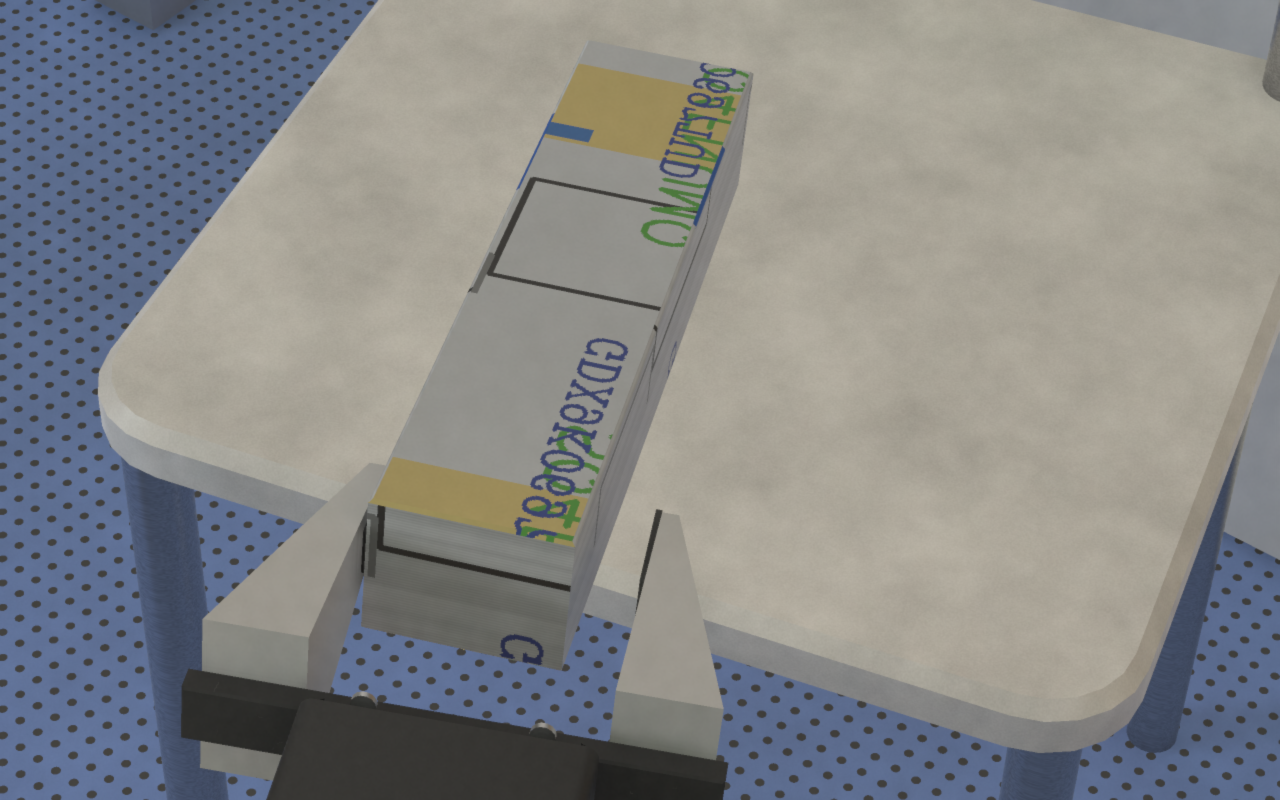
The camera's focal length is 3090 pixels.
Question: What distance separates the box at pixel (x=557, y=362) from the camera? No need to be exact.
Answer: 0.66 meters.

Question: What distance separates point (x=857, y=496) from the camera? No need to be exact.
Answer: About 1.21 meters.

Question: So how far away from us is point (x=930, y=661) in this picture? No need to be exact.
Answer: 1.15 meters.

Question: What's the z-distance of point (x=575, y=439) from the camera? No need to be exact.
Answer: I'd estimate 0.64 meters.

